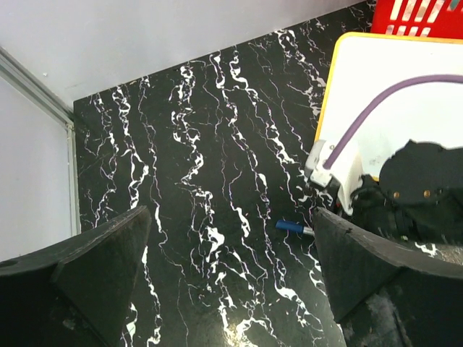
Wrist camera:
**Question:** Poking the red basket at pixel x=435, y=18 so it moves away from the image's vertical centre line: left or right side?
**Answer:** left

**Question:** Is the red basket at pixel x=435, y=18 closer to the right or left edge of the photo?
**Answer:** right

